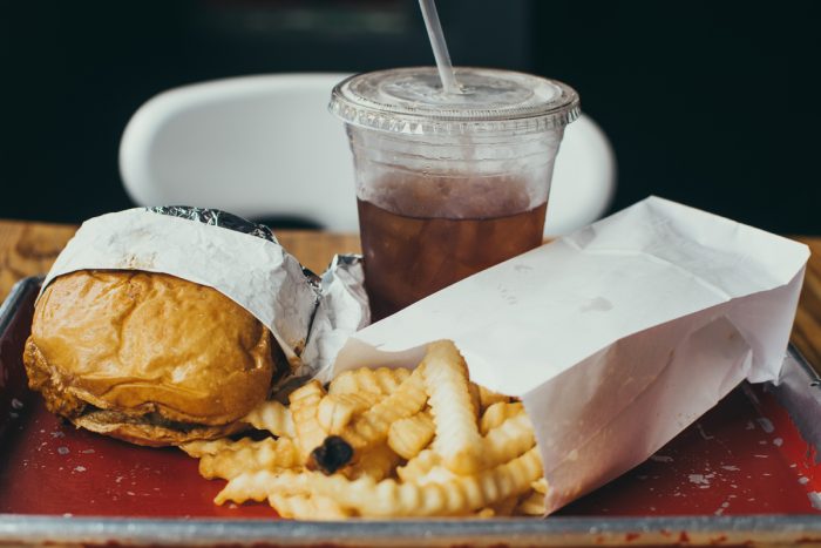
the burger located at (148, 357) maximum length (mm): 96
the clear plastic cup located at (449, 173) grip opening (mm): 107
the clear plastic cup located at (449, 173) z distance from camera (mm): 574
